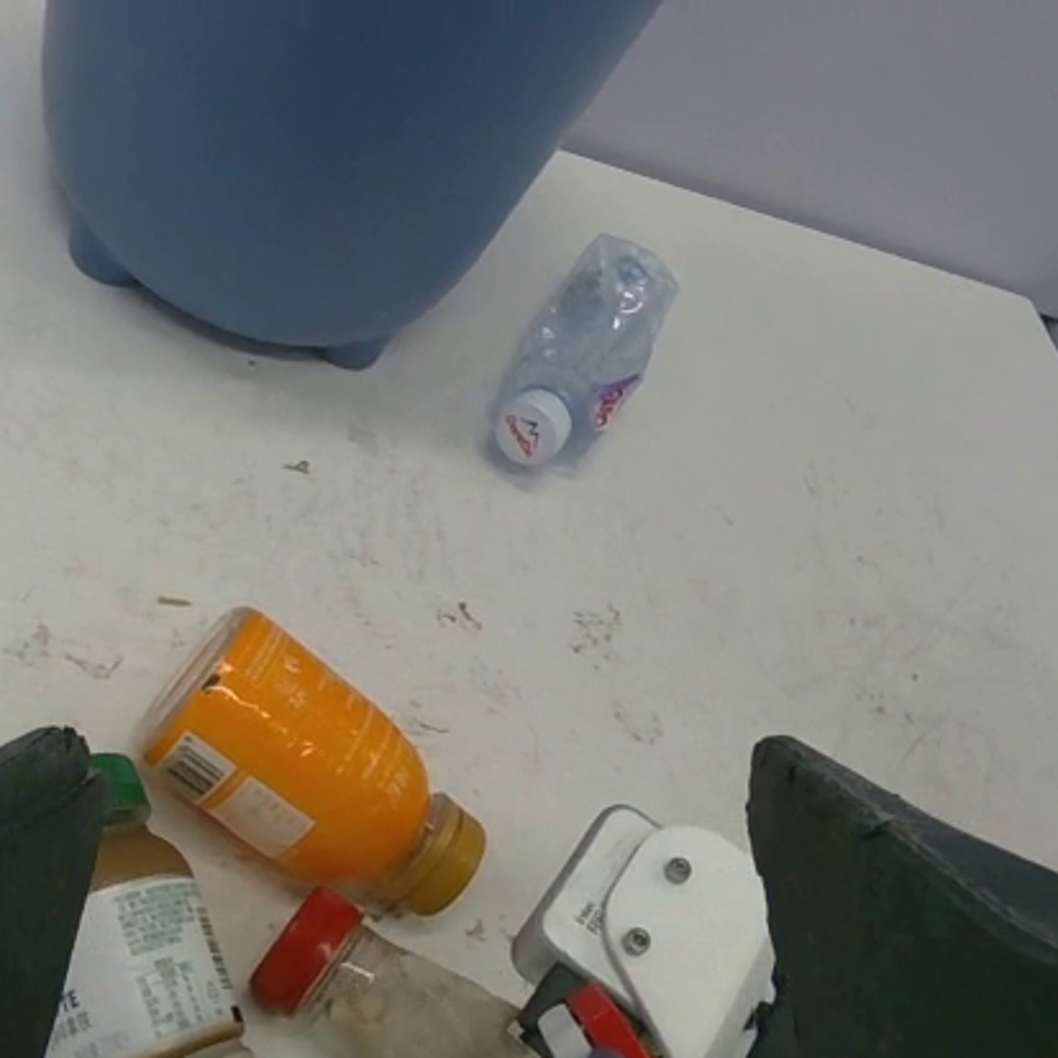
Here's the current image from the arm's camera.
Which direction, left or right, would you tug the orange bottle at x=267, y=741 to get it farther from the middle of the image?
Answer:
left
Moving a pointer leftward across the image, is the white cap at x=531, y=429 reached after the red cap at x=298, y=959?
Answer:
no
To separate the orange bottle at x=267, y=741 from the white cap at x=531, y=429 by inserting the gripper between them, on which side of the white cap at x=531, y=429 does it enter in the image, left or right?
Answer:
left
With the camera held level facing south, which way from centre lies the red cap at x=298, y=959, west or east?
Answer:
east
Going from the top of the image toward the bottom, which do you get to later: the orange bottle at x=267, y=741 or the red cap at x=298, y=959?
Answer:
the red cap
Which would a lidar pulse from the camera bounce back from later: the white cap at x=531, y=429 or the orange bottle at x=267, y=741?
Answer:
the white cap
